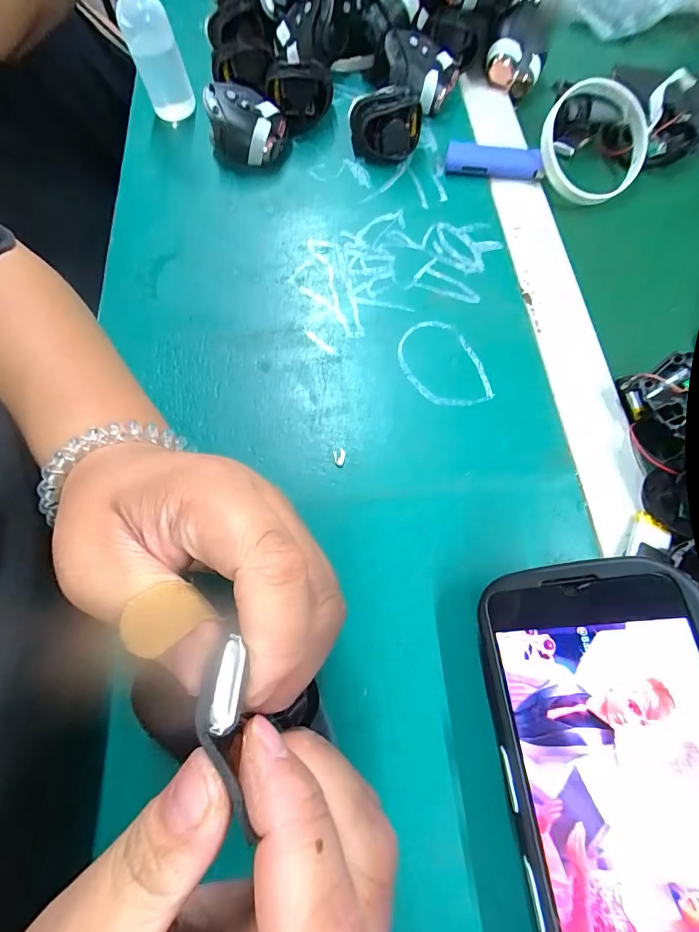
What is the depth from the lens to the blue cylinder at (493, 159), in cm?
31.4
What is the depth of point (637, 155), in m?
0.302
